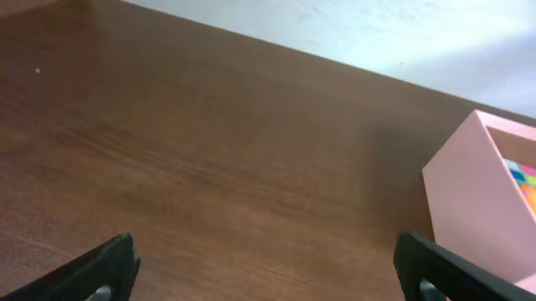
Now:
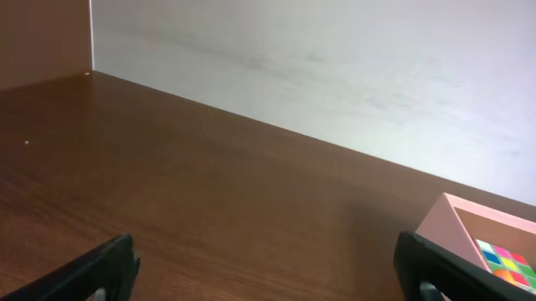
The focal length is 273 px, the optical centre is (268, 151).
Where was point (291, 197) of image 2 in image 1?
[309, 121]
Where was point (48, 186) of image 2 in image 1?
[64, 113]
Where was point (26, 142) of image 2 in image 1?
[37, 70]
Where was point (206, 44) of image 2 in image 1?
out of view
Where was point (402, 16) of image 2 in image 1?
out of view
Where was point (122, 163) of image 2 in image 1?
[134, 89]
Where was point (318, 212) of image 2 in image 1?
[337, 135]
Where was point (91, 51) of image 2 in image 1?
out of view
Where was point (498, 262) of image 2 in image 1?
[523, 179]
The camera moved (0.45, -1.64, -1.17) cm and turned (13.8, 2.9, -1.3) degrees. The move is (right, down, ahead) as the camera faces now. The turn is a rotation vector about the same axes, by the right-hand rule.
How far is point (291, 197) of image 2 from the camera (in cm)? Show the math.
In image 1: (309, 121)
Lens distortion: small
Without the rotation = (309, 121) rotated by (-13.8, -2.9, 1.3) degrees = (295, 188)
Disparity in y = 188 - 197 = -9 px, too small to triangulate
Estimated depth ≈ 41.6 cm
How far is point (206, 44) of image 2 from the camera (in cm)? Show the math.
In image 1: out of view, so can't triangulate
Estimated depth ≈ 59.3 cm
